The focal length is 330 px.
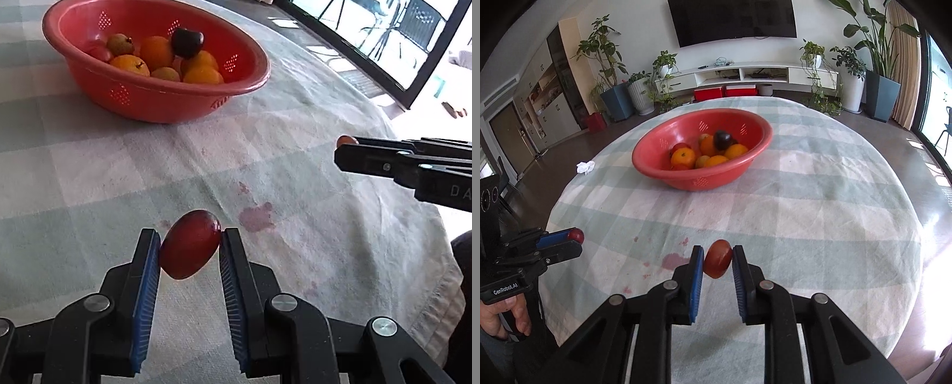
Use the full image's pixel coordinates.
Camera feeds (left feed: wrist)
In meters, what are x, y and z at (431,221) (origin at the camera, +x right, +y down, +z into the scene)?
(0.215, 0.038, 0.317)

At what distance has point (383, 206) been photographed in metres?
0.300

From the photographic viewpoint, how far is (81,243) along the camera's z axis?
0.167 metres

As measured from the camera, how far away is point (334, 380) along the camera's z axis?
0.060m

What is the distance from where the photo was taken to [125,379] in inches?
5.16

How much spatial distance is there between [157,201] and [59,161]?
70mm

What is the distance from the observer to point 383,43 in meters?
2.238

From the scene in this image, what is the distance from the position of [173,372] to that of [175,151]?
15.7cm

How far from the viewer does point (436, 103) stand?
2639mm

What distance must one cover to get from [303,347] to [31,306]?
131mm

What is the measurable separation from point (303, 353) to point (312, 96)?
373mm

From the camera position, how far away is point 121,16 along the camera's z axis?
0.960 feet

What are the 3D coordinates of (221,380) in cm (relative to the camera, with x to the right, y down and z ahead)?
(-0.4, 9.6, 14.9)

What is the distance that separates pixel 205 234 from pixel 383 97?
7.163 feet

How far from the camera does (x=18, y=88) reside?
21.8 cm

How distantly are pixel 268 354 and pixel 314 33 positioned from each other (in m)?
2.650

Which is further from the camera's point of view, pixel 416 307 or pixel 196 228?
pixel 416 307

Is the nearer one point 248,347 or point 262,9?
point 248,347

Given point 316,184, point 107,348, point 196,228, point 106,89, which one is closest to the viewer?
point 107,348

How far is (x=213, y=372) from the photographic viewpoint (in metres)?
0.151

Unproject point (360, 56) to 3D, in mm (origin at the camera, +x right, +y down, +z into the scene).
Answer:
(950, -959, 2179)

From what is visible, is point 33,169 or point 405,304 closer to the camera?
point 33,169

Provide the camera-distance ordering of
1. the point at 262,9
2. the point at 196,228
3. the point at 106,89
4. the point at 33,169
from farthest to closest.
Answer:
the point at 262,9
the point at 106,89
the point at 33,169
the point at 196,228
